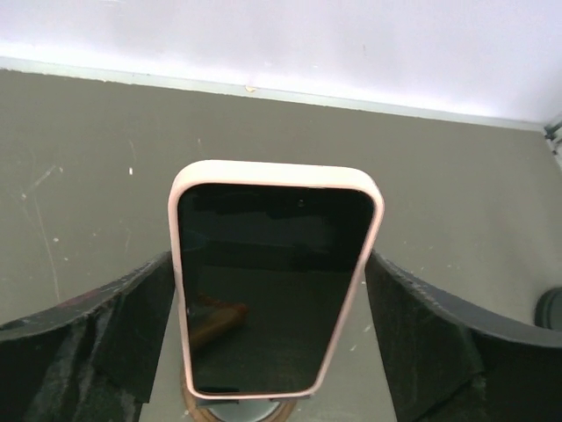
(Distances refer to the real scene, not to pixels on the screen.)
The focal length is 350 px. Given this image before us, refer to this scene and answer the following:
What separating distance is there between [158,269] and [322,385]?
213mm

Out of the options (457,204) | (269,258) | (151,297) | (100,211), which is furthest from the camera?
(457,204)

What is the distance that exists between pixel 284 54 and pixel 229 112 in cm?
9.5

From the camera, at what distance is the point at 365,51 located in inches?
15.96

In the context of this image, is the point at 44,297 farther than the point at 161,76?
No

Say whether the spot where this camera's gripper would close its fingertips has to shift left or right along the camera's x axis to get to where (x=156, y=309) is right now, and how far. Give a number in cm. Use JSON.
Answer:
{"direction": "left", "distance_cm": 3.8}

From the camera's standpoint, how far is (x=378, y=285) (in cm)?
12.5

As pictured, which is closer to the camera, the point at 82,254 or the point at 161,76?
the point at 82,254

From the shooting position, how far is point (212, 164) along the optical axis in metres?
0.12

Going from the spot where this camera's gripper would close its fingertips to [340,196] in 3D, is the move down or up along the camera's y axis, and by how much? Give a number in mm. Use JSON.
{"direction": "up", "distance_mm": 26}

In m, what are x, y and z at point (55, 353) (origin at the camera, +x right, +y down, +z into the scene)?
(-0.041, 0.025, 0.062)

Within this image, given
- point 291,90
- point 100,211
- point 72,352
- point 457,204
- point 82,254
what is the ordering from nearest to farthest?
point 72,352 → point 82,254 → point 100,211 → point 457,204 → point 291,90

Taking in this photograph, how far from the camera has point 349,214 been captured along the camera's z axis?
0.12m

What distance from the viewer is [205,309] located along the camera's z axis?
15.1 centimetres

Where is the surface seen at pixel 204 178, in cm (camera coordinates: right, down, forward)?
(-2.5, -1.2, 11.2)

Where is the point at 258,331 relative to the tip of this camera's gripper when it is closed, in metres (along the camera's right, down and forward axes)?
(-0.007, 0.035, 0.014)

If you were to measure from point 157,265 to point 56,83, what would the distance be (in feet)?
1.16

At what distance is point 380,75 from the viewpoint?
43.6cm

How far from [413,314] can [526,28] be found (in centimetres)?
45.3

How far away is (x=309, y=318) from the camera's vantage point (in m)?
0.16

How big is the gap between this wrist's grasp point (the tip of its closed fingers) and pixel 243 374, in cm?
7.5

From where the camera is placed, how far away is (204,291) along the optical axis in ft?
0.47

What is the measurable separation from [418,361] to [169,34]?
15.83 inches

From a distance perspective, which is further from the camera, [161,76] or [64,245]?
[161,76]

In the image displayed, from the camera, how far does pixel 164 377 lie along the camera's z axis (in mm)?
259

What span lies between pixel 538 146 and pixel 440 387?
538 mm

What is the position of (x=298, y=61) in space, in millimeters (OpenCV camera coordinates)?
(21, -184, 413)
